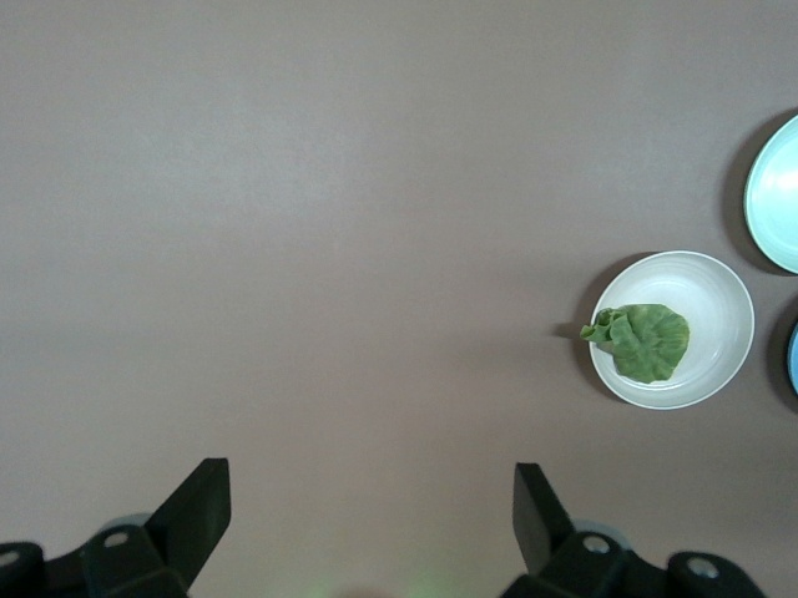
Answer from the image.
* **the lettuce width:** 11.8 centimeters
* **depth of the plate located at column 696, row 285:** 58.4 centimeters
